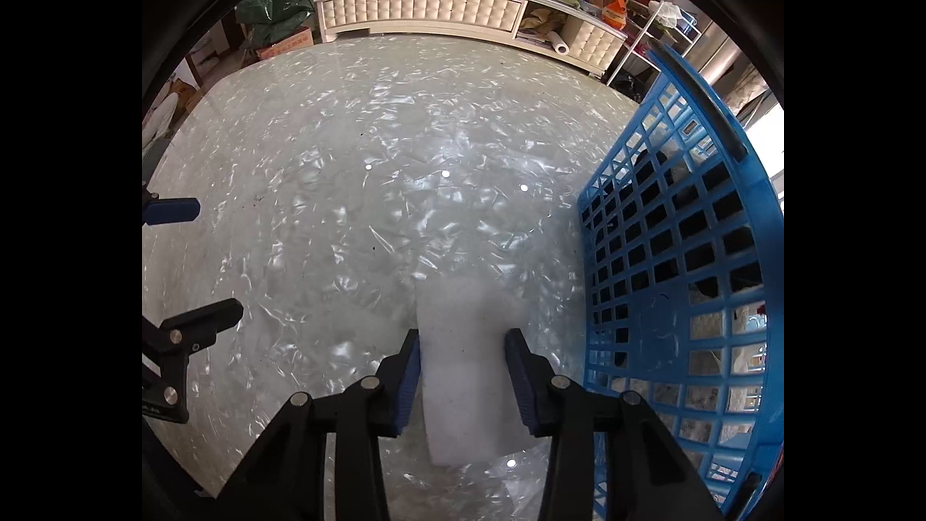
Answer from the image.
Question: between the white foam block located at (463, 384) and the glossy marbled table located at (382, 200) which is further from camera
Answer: The glossy marbled table

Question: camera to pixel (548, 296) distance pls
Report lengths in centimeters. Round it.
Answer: 18 cm

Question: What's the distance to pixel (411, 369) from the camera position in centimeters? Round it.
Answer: 10 cm

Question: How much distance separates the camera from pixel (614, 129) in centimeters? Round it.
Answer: 24 cm

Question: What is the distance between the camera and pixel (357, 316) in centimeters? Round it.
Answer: 15 cm

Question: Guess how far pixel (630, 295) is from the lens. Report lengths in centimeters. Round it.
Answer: 12 cm

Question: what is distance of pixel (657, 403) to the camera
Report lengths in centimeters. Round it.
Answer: 8 cm

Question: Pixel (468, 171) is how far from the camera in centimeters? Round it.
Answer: 19 cm

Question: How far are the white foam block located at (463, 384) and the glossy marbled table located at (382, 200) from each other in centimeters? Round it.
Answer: 14 cm

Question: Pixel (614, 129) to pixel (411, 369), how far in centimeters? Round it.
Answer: 36 cm

